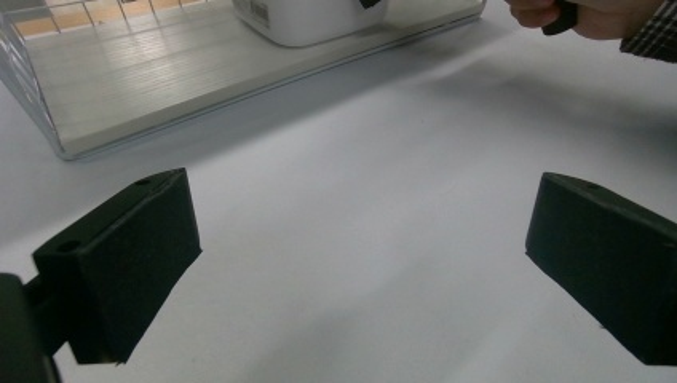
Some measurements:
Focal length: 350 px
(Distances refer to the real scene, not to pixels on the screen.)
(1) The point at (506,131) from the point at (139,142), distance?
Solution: 244 mm
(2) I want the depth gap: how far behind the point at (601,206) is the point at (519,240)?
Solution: 106 mm
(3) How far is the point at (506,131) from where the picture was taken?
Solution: 241 mm
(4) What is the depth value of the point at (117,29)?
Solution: 290 mm
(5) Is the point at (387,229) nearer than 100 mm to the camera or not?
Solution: no
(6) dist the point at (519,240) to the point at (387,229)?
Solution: 69 mm
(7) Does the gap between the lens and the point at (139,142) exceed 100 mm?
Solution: yes
